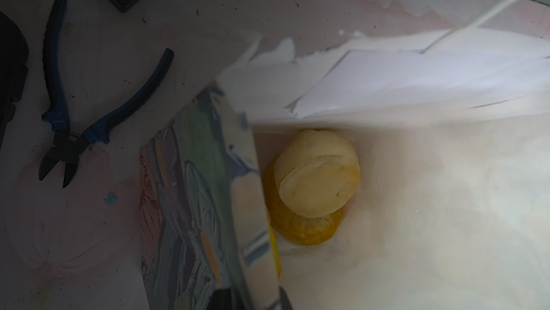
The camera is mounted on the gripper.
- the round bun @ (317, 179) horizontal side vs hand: Right
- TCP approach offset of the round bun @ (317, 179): 6 inches
